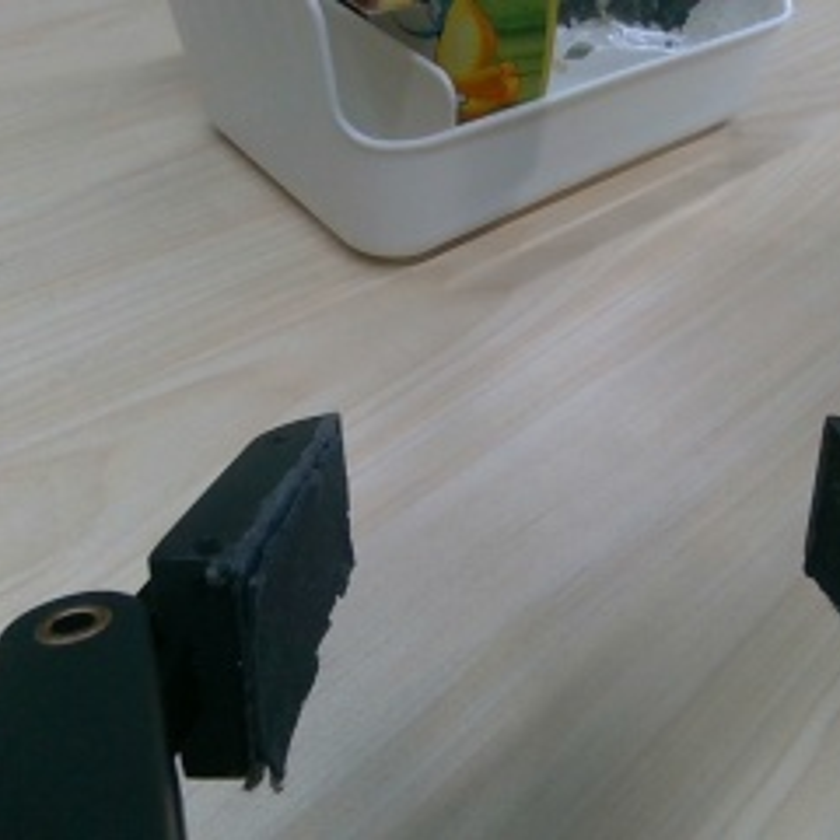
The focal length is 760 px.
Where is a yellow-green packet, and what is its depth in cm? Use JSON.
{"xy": [502, 43], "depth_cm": 22.6}
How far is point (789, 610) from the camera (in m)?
0.194
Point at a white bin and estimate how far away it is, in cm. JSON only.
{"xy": [421, 166], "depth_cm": 22.7}
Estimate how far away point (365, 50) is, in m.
0.238
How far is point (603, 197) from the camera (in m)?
0.302
